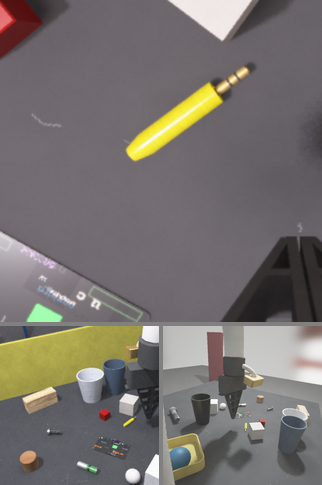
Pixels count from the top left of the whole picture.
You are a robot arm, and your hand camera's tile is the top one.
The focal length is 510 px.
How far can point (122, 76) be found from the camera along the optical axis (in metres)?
0.193

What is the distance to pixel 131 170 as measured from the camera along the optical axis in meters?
0.200

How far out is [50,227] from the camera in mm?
211

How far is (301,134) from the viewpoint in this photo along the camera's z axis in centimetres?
18.6

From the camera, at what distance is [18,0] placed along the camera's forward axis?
0.186m
